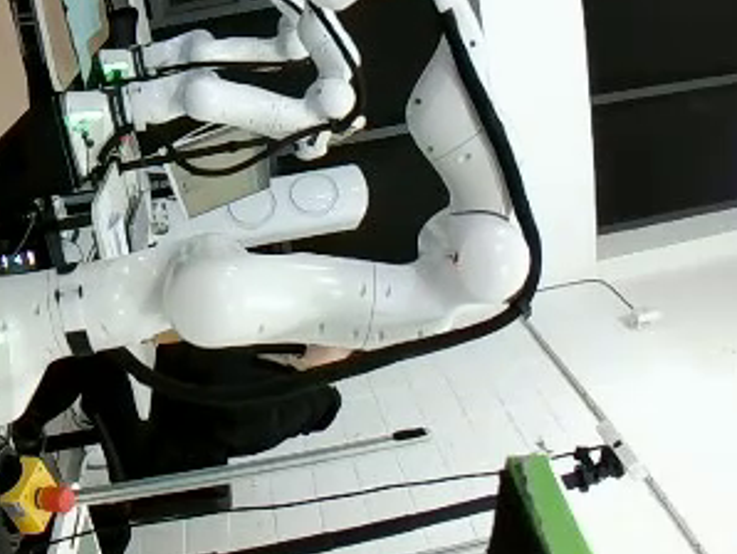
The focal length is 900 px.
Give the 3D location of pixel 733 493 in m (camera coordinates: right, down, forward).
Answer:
(1.636, 0.963, 3.706)

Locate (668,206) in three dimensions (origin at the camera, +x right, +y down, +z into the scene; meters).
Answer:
(2.078, -0.462, 5.946)

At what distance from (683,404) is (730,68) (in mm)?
2527

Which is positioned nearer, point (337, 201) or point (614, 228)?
point (337, 201)

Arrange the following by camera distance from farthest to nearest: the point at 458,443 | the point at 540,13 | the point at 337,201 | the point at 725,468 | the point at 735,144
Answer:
the point at 735,144
the point at 540,13
the point at 458,443
the point at 725,468
the point at 337,201

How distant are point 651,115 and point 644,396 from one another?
2.076 m

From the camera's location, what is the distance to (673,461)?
399.0 centimetres

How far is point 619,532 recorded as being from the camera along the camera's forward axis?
3678mm

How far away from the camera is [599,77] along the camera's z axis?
5.484 meters

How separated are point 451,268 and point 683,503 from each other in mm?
3156

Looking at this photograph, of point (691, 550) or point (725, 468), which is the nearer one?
point (691, 550)

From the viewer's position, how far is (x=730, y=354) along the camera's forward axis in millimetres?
4663

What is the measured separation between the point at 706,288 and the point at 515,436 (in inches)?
71.96

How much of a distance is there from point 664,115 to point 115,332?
5.276 m

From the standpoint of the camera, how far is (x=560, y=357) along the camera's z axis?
4.901 meters

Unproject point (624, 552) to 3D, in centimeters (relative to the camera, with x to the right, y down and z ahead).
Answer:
(109.2, 115.4, 356.1)

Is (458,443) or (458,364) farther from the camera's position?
(458,364)

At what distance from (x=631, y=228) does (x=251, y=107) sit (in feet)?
13.964

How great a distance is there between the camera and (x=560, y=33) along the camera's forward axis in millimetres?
5104

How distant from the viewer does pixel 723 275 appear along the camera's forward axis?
543.6cm

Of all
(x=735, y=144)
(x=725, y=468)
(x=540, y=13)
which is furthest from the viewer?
(x=735, y=144)

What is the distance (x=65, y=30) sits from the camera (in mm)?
2178

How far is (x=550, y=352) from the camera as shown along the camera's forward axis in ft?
16.224
